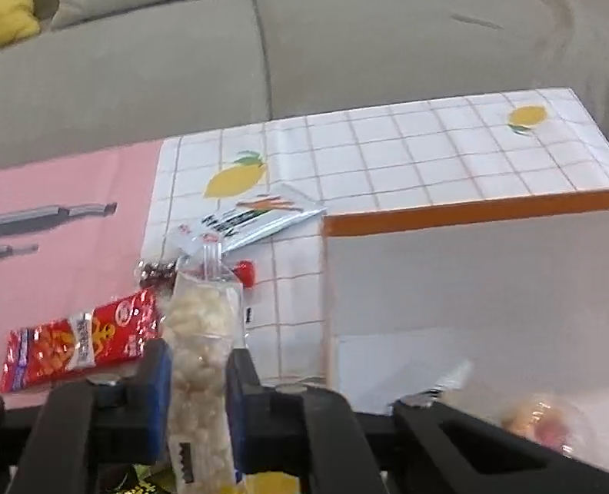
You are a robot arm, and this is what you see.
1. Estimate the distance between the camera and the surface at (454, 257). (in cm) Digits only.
35.8
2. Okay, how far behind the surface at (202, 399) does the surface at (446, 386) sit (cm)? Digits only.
15.5
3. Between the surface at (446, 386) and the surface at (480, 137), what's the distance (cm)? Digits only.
37.0
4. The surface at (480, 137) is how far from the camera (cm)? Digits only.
58.4
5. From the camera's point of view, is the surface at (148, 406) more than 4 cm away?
yes
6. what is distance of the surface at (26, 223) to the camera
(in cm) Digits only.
56.0
